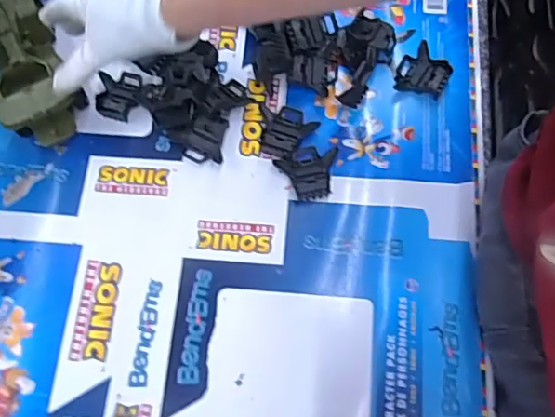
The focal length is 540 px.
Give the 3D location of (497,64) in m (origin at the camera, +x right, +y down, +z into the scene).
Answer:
(0.393, -0.257, 0.935)

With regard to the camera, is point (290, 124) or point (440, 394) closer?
point (440, 394)

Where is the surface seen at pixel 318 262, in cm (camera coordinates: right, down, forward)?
(4.2, 5.4, 55.3)

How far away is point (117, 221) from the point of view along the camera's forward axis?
0.58 m

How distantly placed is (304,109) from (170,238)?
20.0 cm

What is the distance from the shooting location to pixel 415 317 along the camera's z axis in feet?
1.75

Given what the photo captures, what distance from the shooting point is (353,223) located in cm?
56.0

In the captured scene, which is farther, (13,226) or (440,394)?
(13,226)

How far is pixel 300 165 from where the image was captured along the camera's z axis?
57.3cm

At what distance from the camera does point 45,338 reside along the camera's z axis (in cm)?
55.1

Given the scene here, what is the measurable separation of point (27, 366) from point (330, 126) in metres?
0.39

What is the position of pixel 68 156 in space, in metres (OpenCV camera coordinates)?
(-0.229, -0.058, 0.597)

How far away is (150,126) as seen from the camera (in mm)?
599

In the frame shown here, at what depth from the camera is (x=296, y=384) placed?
52.9 centimetres

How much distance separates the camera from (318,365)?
1.744ft

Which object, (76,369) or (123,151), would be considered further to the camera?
(123,151)

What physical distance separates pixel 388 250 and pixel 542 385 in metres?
0.20

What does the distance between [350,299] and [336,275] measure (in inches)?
1.05

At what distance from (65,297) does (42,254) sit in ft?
0.17

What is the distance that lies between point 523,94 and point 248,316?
1.863 feet

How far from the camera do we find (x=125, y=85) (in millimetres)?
605
